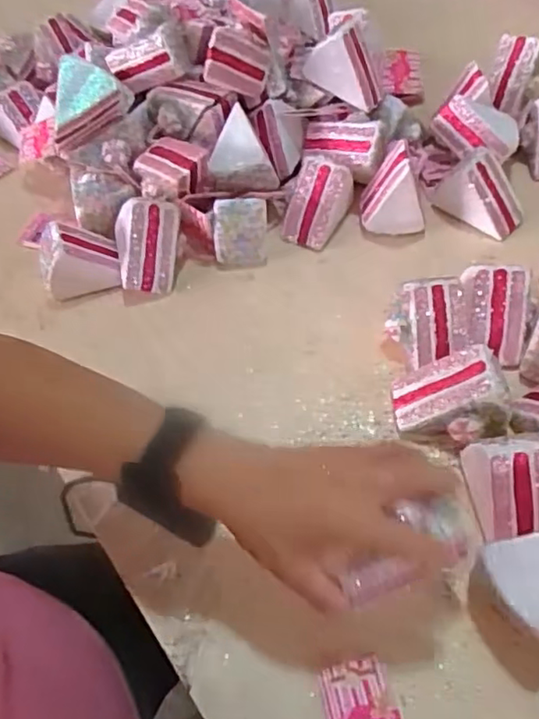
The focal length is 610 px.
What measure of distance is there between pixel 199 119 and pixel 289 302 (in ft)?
0.809

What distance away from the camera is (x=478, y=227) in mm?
667

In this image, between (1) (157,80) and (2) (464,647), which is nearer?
(2) (464,647)

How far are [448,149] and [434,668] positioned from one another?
22.64 inches

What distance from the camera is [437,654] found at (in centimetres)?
43.0

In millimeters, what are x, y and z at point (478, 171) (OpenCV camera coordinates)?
(221, -198, 637)

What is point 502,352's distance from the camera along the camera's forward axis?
575 mm

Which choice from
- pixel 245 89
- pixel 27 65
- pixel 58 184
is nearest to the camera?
pixel 245 89

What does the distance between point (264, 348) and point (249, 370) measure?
0.092 feet

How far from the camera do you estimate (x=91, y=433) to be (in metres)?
0.384

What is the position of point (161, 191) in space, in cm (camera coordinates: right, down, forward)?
(-11.6, -18.0, 64.5)

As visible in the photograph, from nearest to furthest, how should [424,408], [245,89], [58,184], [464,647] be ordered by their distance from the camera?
[464,647]
[424,408]
[245,89]
[58,184]

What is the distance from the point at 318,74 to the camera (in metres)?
0.686

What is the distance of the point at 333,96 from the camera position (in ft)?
2.269

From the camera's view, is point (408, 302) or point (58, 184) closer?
point (408, 302)

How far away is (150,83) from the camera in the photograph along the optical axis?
28.90 inches

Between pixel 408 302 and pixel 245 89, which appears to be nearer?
pixel 408 302

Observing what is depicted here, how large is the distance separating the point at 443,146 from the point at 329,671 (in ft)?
1.972

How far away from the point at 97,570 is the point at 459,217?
54.6 cm

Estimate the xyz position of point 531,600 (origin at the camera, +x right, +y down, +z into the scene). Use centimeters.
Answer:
(16.6, 15.3, 39.3)

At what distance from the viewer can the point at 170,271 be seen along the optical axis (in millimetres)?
637

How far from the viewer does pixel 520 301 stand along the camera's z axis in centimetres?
55.1

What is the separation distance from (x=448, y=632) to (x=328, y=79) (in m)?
0.570
